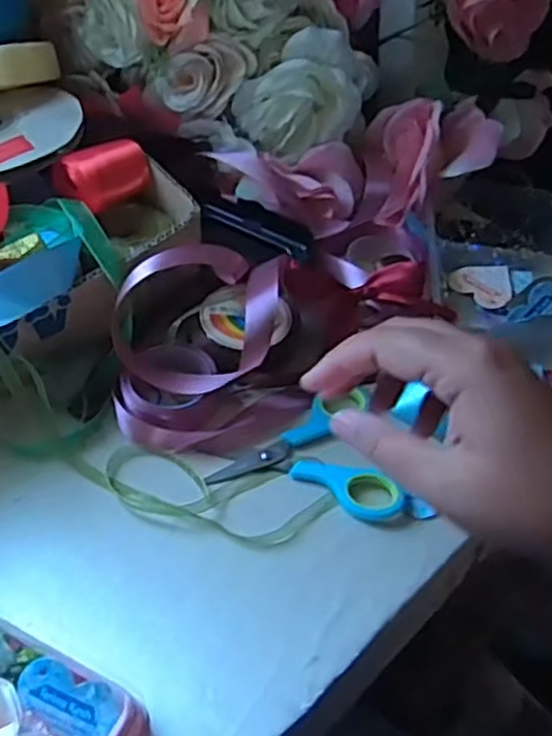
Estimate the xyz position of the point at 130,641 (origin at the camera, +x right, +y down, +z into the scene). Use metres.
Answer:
(-0.072, 0.134, 0.359)

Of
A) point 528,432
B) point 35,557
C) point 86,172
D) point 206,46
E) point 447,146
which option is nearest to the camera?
point 528,432

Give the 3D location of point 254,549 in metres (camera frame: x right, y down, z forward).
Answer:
(-0.012, 0.098, 0.399)

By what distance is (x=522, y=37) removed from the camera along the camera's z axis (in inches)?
23.66

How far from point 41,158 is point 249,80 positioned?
0.572 ft

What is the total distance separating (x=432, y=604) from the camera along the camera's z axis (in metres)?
0.472

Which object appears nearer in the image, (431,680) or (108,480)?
(108,480)

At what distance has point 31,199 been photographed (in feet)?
1.609

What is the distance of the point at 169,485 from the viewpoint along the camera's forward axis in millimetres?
412

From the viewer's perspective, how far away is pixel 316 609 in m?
0.381

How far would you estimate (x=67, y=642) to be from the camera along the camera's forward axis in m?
0.352

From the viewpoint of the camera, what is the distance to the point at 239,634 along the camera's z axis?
1.204ft

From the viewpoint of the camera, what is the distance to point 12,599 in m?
0.361

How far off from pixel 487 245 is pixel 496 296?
74 mm

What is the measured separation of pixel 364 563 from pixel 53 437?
0.609 ft

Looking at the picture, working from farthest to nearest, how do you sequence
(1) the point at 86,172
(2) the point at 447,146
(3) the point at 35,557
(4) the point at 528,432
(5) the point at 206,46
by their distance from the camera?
(2) the point at 447,146 → (5) the point at 206,46 → (1) the point at 86,172 → (3) the point at 35,557 → (4) the point at 528,432

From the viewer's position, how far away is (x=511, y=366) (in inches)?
11.69

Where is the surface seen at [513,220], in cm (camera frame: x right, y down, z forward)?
(18.4, -11.5, 59.0)

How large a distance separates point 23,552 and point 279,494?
0.142m

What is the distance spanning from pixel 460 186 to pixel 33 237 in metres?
0.347

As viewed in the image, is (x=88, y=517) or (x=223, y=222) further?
(x=223, y=222)

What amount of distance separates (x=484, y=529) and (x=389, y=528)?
0.115 meters

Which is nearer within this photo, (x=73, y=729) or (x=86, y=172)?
(x=73, y=729)
